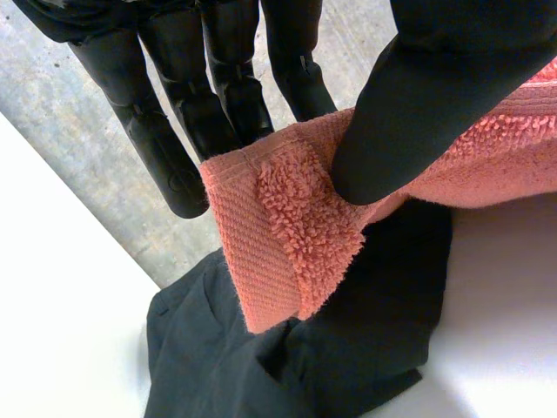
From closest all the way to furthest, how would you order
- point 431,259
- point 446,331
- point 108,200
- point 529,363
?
1. point 529,363
2. point 446,331
3. point 431,259
4. point 108,200

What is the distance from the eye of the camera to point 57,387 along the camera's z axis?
333 mm

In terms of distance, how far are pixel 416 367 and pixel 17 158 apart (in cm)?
60.6

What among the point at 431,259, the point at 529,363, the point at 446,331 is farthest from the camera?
the point at 431,259

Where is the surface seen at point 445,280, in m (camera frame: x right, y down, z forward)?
(0.136, 0.057, 0.279)

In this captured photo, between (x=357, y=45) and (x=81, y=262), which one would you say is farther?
(x=357, y=45)

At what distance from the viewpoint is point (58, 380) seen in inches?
13.36

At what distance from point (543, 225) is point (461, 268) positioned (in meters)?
0.068

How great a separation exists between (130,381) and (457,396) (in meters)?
0.373

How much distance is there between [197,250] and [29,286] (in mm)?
314

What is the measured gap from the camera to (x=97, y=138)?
598mm

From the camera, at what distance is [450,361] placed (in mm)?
226

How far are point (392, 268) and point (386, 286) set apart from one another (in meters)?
0.023

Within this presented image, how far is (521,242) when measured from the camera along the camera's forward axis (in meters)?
0.263

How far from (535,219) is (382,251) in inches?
4.98

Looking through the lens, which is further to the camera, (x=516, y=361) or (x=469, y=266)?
(x=469, y=266)

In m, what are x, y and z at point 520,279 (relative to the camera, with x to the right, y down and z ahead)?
(0.171, 0.048, 0.241)

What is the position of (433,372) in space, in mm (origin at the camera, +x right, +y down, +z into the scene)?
(104, 108, 227)

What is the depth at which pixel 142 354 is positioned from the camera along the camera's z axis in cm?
47.1

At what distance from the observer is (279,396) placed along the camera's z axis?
0.708ft

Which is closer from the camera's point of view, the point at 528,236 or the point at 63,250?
the point at 528,236

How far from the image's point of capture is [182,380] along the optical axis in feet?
1.116

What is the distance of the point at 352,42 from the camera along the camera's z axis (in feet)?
2.114
